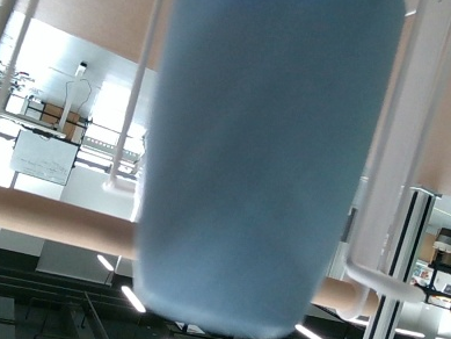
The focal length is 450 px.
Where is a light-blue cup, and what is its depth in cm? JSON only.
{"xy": [286, 21], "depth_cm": 11.1}
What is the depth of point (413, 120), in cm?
21.1
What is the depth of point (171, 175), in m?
0.121
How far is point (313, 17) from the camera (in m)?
0.111
